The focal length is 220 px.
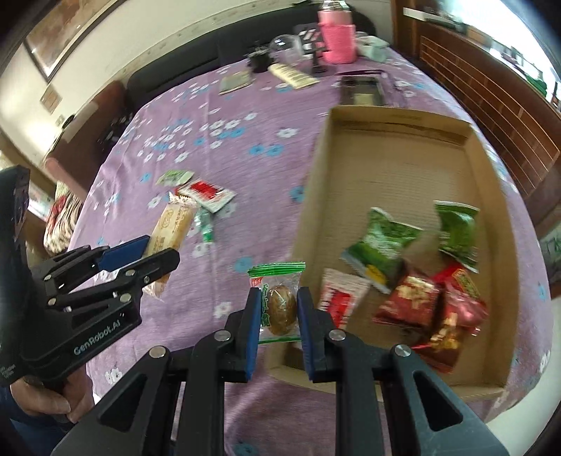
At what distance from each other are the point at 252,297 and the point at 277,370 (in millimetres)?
75

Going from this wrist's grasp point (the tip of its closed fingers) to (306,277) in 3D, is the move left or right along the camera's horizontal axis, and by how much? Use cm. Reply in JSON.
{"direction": "right", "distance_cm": 2.3}

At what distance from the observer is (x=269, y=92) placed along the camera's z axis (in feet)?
1.19

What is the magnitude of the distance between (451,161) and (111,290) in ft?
1.16

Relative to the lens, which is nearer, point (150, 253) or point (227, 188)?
point (150, 253)

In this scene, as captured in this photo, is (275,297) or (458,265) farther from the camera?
(458,265)

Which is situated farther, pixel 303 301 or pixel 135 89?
pixel 135 89

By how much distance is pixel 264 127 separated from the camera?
12.19 inches

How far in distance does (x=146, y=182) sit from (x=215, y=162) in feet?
0.50

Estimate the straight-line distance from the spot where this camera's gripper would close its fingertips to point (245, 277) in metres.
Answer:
0.09

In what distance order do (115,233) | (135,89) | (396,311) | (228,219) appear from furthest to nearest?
(135,89)
(115,233)
(228,219)
(396,311)

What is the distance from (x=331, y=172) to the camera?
0.773ft

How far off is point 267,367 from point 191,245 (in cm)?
16.9

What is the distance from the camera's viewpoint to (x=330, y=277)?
0.17m

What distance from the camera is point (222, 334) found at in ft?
0.26

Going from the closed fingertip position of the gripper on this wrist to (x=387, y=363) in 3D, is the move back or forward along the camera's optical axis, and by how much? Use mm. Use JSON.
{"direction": "back", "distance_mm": 65}

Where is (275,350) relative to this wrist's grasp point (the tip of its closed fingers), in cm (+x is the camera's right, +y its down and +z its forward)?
(-0.4, 4.6, 1.2)

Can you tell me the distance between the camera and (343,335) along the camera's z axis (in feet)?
0.25

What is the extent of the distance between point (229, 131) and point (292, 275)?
305mm

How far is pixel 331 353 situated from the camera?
7.1 cm

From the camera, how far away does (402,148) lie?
0.728 ft

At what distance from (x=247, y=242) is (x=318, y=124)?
203mm

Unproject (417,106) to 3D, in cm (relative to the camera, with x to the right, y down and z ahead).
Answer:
(21.8, -20.6, 24.2)

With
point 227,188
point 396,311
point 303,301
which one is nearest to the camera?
point 303,301

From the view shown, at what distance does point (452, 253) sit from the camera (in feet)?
0.46

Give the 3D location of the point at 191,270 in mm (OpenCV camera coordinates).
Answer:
(-99, 39, 228)

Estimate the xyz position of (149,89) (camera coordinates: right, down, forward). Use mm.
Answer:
(-983, -1111, 1127)
